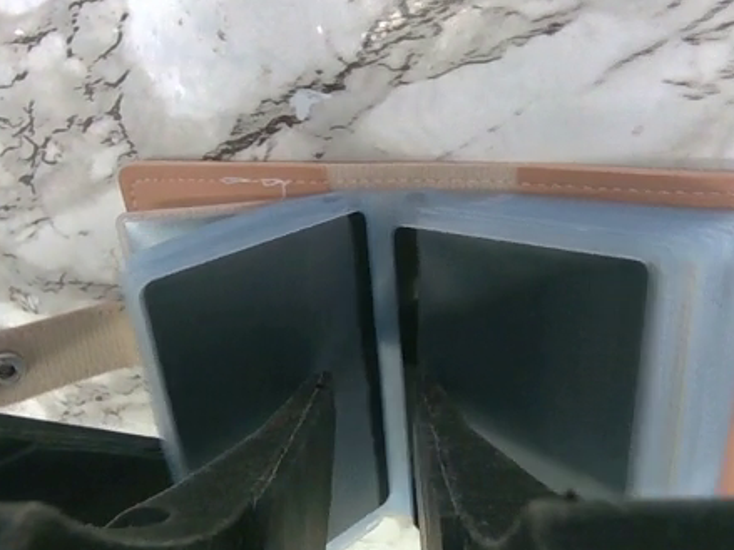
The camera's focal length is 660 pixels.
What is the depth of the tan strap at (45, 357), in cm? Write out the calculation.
Actual size ≈ 2.0 cm
Endpoints: (35, 321), (55, 389)
Size in pixels = √((55 - 35)² + (389 - 321)²) = 71 px
Depth = focal length · actual size / size in pixels = 660 · 2.0 / 71 = 18.6 cm
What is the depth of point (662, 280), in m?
0.113
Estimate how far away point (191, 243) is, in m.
0.128
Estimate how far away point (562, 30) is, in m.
0.125
